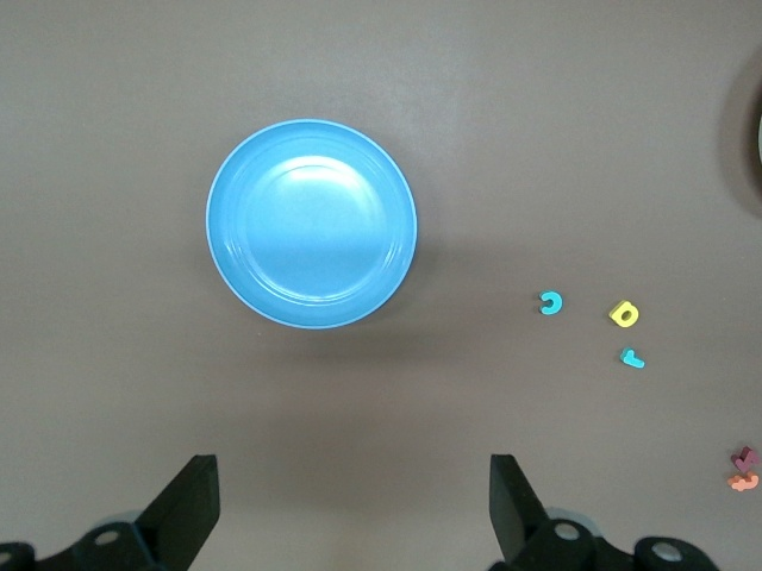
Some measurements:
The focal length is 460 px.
How far do I need to slide sideways to line up with the blue plate @ (313, 224)?
6.0 cm to the left
Along the direction of approach, how far does the blue plate @ (313, 224) lie ahead of the tips?
30.2 cm
In the wrist image, what vertical offset does the blue plate @ (313, 224) have from the end effector's pointing axis?
10.2 cm up
